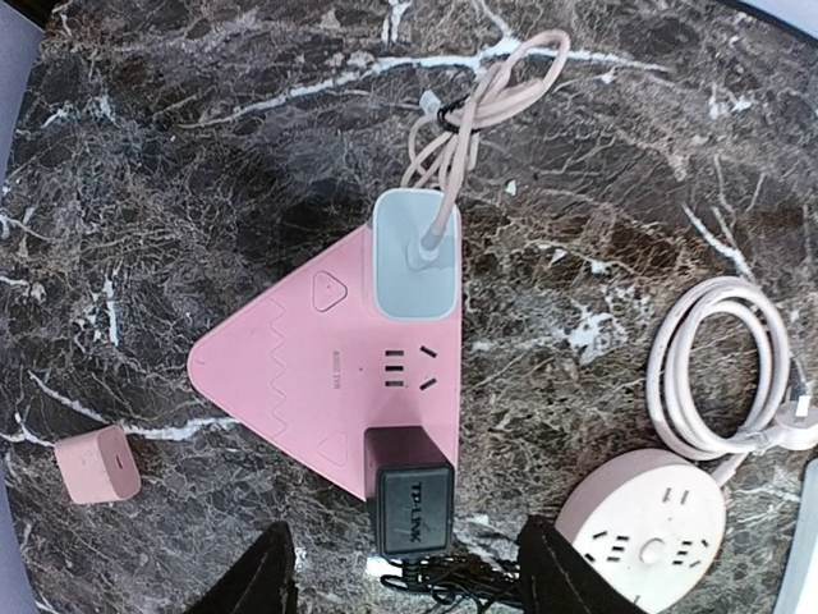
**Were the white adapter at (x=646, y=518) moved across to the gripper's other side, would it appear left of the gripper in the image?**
yes

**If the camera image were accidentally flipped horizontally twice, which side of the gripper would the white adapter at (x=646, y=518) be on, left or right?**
right

